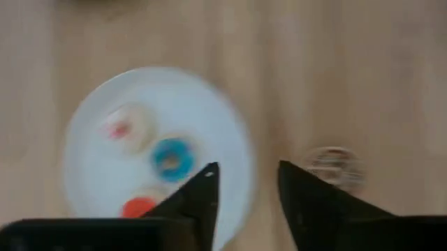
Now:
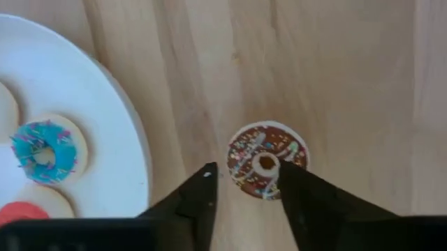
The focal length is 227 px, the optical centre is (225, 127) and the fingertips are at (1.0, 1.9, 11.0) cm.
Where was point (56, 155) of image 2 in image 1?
[180, 161]
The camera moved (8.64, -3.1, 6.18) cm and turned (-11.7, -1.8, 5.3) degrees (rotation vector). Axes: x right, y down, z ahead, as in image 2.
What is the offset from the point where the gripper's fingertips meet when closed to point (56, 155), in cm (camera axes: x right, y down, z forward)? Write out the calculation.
In image 1: (180, 161)
Lens distortion: small
Corrected for the turn = (180, 161) rotated by (11.7, 1.8, -5.3) degrees = (189, 118)
Parallax in x = 189 - 56 = 133 px
Pixels from centre = 189 - 225 = -36 px
Depth = (focal length * move right - pixels from centre * move ahead) / parallax = (227 * 8.64 - (-36) * 6.18) / 133 = (1961.28 - (-222.48)) / 133 = 2183.76 / 133 = 16.4 cm
Right of the camera: about -12.4 cm
Down from the camera: about 2.0 cm
Offset = (right, down, depth) - fingertips = (-12.4, 2.0, 16.4) - (1.0, 1.9, 11.0) = (-13.4, 0.1, 5.4) cm
Between the fingers? no
